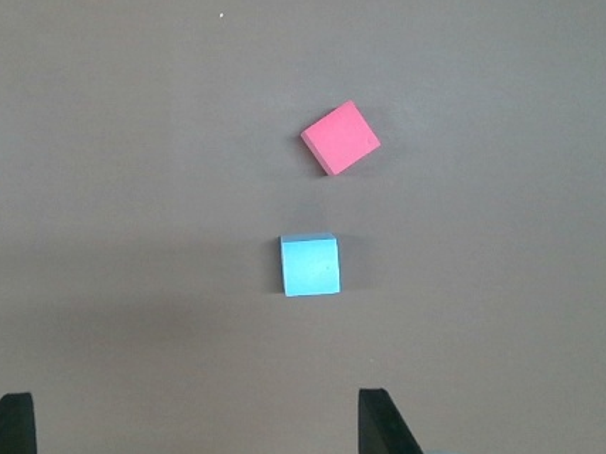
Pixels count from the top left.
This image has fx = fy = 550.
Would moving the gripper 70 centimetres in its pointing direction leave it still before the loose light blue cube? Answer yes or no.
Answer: No.
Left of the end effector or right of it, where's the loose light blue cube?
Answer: Right.
